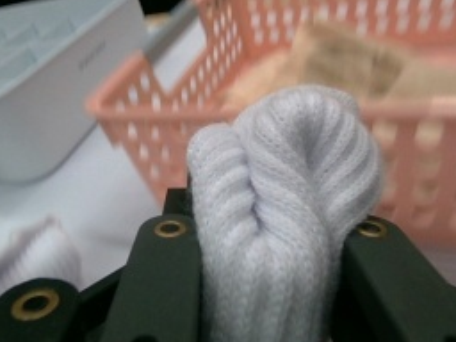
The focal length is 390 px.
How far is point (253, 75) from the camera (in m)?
0.273
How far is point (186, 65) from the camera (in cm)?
40.7
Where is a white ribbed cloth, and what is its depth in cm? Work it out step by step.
Pixel: (287, 166)
Edge pixels: (197, 233), (364, 217)
Size in the image = sqrt((364 - 197)**2 + (233 - 217)**2) = 168 px
Physical size ~ 3.4 cm
Distance from the camera = focal length * physical size / size in the image = 390 * 3.4 / 168 = 7.9 cm
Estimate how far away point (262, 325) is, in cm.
6.6
